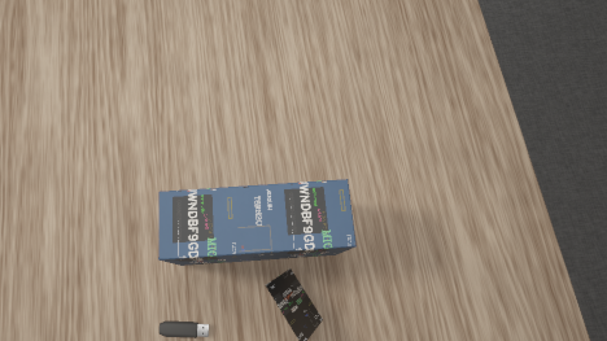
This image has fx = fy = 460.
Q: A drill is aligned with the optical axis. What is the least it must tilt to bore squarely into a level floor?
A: 15 degrees
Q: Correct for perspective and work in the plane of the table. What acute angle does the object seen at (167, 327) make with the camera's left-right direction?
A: 1 degree
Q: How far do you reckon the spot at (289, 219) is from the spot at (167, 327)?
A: 7.4 in
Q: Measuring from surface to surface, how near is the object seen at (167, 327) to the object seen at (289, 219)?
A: 2.2 in
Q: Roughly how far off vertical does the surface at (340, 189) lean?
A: 90 degrees
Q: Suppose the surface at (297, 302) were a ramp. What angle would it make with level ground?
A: 64 degrees
